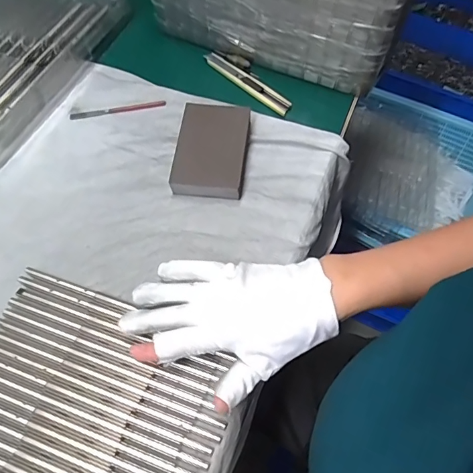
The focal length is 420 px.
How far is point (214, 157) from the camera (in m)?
0.42
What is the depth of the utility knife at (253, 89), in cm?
49.8
